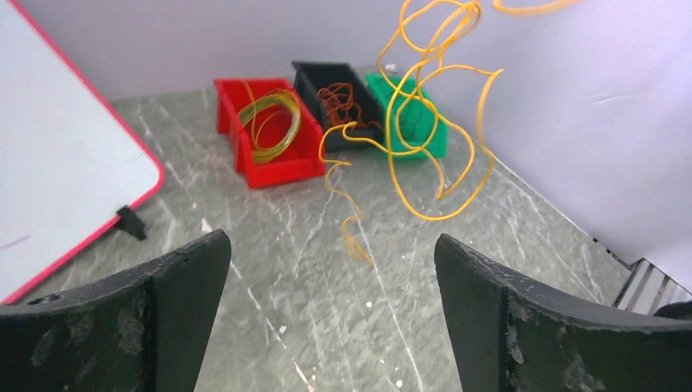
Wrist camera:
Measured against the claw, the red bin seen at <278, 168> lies left.
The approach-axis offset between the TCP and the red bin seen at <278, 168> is 10.4 inches.
